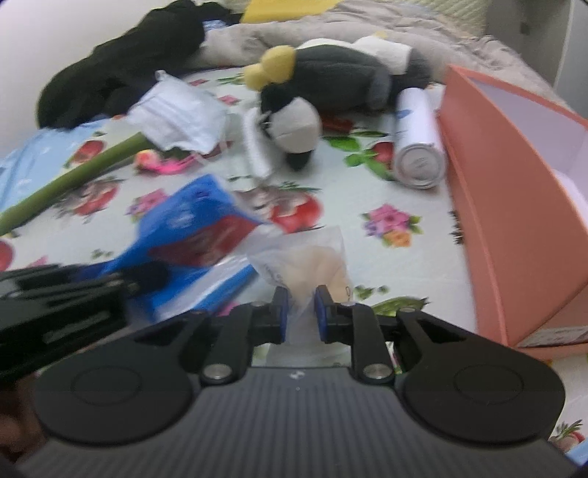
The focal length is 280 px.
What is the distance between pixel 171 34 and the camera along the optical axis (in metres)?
0.468

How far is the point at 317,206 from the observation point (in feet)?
0.869

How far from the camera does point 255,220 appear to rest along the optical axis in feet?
0.654

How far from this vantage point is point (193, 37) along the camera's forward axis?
525 millimetres

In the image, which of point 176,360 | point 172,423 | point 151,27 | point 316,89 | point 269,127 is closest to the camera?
point 172,423

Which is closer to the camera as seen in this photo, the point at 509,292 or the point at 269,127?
the point at 509,292

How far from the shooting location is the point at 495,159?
0.575ft

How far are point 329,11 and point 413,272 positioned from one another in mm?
1222

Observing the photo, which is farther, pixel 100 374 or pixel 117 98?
pixel 117 98

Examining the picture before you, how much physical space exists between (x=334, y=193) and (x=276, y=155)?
83 millimetres

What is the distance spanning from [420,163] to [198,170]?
254mm

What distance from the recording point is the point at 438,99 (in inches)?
16.82

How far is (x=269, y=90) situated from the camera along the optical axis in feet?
0.831

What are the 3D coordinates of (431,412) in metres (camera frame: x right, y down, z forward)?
(0.029, 0.039, 0.043)

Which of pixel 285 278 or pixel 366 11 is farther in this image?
pixel 366 11

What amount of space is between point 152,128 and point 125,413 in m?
0.376

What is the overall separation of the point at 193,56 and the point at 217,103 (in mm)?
461

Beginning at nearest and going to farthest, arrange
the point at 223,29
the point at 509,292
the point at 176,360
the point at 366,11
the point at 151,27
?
the point at 176,360 < the point at 509,292 < the point at 151,27 < the point at 223,29 < the point at 366,11

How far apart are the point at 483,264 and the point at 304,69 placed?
28.5 centimetres

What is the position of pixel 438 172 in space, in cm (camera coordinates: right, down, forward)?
(15.1, -6.0, 26.2)

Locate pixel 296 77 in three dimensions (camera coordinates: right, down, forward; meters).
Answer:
(-0.002, -0.187, 0.302)

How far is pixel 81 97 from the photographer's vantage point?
1.416 ft

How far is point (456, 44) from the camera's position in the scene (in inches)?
24.12
